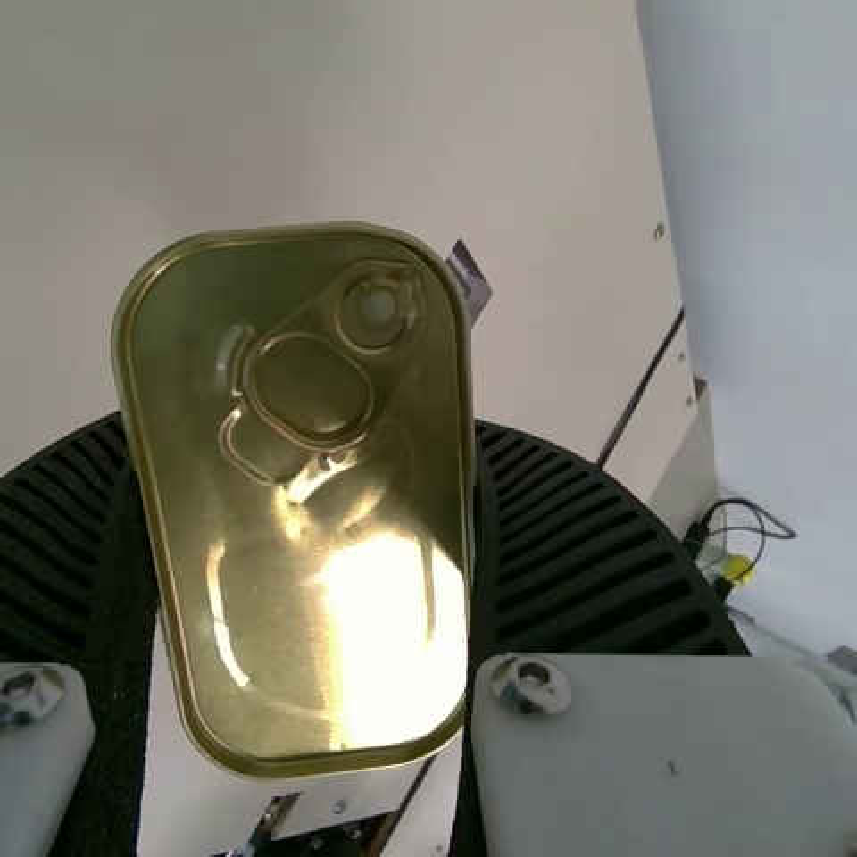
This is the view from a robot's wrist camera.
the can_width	5 cm
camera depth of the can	11 cm
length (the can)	9 cm
